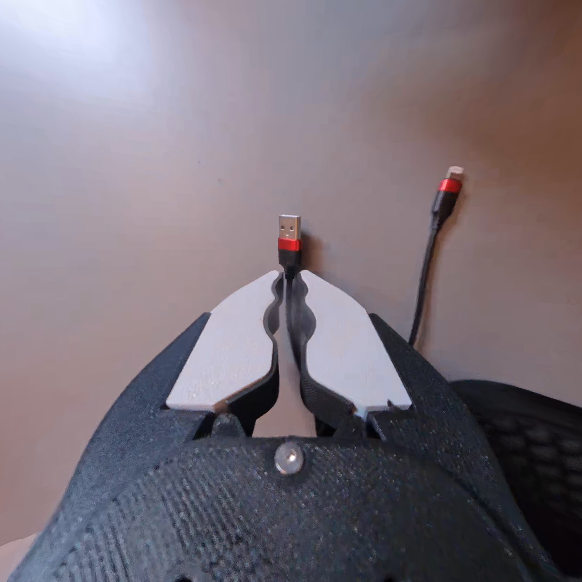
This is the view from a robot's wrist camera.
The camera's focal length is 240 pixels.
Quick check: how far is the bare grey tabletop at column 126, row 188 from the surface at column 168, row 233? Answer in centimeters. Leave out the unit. 3.4
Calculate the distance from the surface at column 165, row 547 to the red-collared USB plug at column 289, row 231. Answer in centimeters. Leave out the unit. 12.1
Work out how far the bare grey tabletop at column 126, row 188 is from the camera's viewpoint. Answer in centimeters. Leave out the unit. 14.4
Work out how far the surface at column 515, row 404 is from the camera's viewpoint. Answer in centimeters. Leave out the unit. 14.7
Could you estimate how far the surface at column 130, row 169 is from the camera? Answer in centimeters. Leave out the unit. 14.1
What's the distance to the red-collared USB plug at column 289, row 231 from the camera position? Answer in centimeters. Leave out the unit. 13.4
